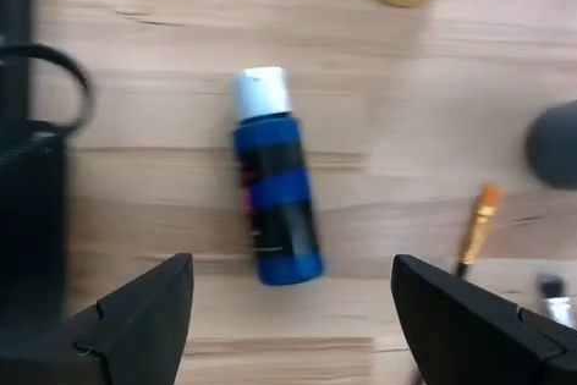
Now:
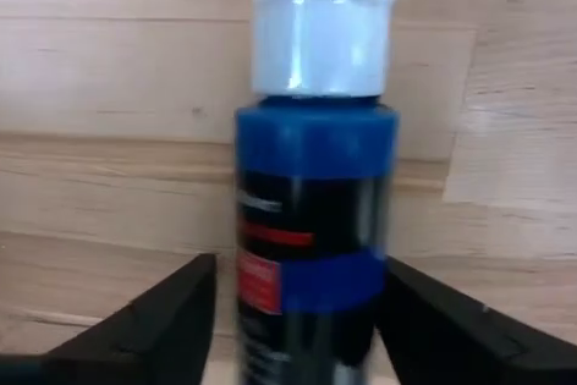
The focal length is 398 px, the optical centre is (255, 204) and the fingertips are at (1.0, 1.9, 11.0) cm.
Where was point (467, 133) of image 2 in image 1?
[371, 141]
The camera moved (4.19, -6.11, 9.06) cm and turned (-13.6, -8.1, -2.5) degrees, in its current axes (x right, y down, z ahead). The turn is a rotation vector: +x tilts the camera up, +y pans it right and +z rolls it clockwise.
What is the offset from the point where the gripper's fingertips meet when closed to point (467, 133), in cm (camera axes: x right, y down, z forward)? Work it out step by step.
In image 1: (371, 141)
Lens distortion: small
Corrected for the turn = (371, 141) rotated by (13.6, 8.1, 2.5) degrees = (452, 39)
Shift in y = 39 - 133 = -94 px
Pixels from centre = 39 - 204 = -165 px
Depth = (focal length * move down - pixels from centre * move ahead) / shift = (398 * (-6.11) - (-165) * 9.06) / (-94) = (-2431.78 - (-1494.9)) / (-94) = -936.88 / (-94) = 10.0 cm
Right of the camera = (x - centre x) * depth / focal length = (467 - 255) * 10.0 / 398 = 5.3 cm
Down from the camera = (y - centre y) * depth / focal length = (133 - 204) * 10.0 / 398 = -1.8 cm
From the fingertips = (right, down, depth) - fingertips = (5.3, -1.8, 10.0) - (1.0, 1.9, 11.0) = (4.3, -3.7, -1.0) cm
Between the fingers? no
